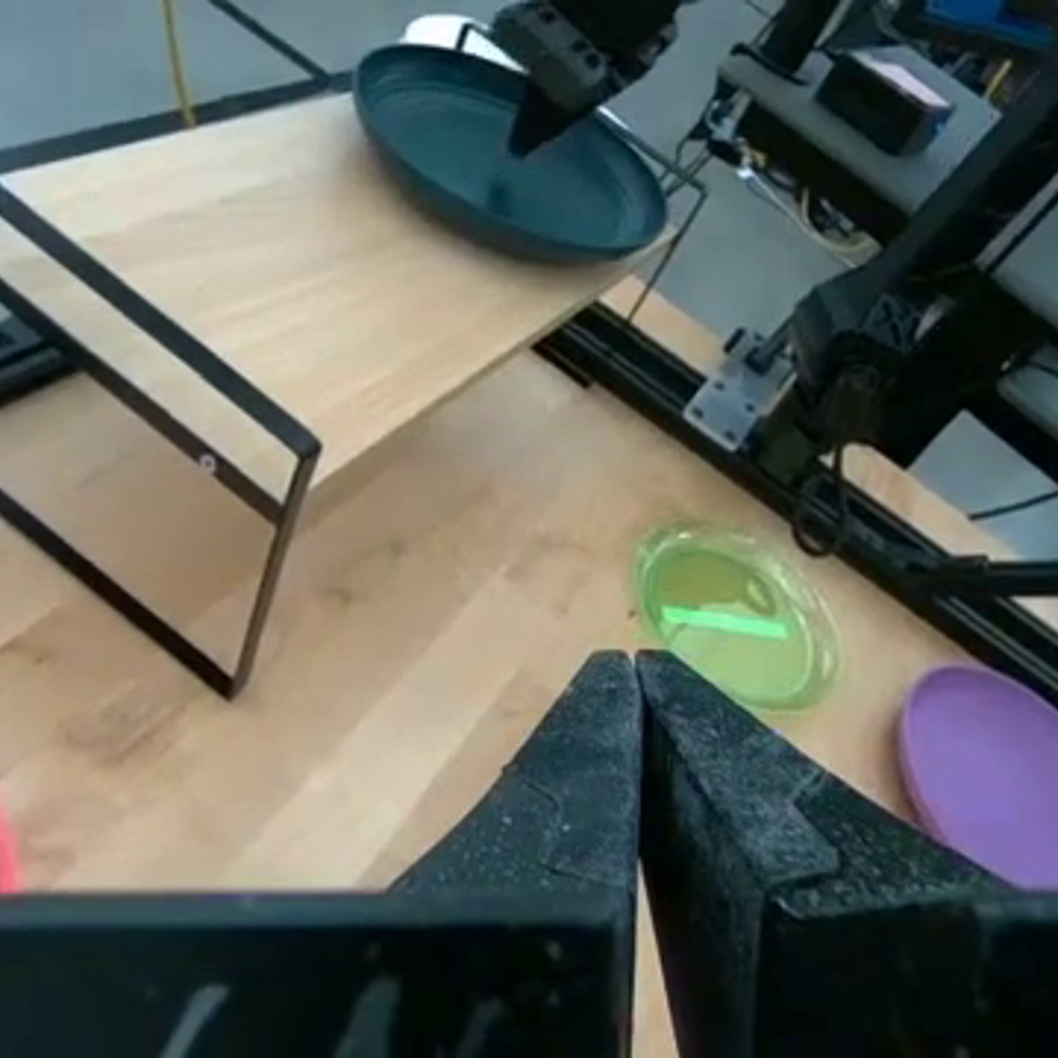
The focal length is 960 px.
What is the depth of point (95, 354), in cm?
35.1
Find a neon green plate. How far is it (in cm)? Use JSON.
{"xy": [733, 612], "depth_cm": 63.8}
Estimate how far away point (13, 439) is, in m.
0.486
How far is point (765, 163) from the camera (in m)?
1.003
